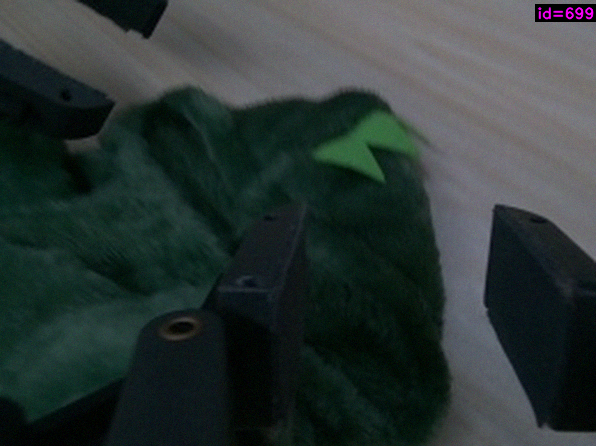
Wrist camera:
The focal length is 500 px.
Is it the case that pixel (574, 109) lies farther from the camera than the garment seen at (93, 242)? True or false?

True.

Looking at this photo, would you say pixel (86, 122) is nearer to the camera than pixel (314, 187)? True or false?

False.

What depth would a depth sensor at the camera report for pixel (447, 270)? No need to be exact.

Somewhere near 6 inches.

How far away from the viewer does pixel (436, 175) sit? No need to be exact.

Looks like 7 inches.

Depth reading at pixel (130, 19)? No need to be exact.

Roughly 7 inches from the viewpoint.

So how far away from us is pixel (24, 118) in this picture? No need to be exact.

Its depth is about 7 inches.

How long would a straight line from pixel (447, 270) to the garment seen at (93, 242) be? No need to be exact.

Close to 4 inches.

